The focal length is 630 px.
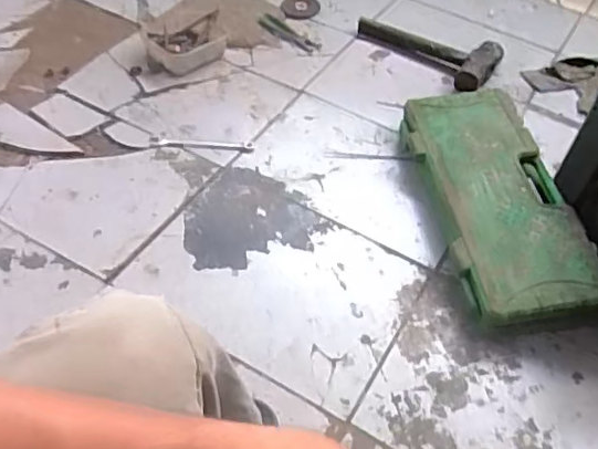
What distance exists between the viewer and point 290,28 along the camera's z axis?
1424 mm

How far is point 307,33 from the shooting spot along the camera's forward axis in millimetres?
1429

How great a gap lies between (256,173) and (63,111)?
0.401 metres

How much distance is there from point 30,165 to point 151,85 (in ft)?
0.986

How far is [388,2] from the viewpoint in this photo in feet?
4.991

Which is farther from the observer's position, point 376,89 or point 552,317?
point 376,89

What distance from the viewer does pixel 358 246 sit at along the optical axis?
103.1cm

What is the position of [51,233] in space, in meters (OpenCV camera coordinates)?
(-0.390, 0.015, 0.995)

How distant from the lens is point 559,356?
92.0 centimetres

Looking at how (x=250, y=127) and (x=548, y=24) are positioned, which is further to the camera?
(x=548, y=24)

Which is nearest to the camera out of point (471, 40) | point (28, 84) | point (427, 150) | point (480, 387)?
point (480, 387)

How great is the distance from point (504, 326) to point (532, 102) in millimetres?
575

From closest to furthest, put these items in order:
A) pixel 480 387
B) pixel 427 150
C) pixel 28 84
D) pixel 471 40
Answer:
pixel 480 387
pixel 427 150
pixel 28 84
pixel 471 40

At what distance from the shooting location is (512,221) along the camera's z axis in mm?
985

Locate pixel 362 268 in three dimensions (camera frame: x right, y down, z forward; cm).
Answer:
(10.0, 6.9, 100.3)

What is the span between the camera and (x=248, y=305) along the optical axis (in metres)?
0.936

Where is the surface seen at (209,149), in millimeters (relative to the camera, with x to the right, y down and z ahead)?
(-163, -136, 1152)

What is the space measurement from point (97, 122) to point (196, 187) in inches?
10.09

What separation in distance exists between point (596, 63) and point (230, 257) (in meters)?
0.940

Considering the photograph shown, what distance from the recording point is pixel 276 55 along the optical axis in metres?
1.349

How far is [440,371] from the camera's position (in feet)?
2.919

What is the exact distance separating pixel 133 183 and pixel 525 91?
823 millimetres

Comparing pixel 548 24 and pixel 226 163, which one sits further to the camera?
pixel 548 24
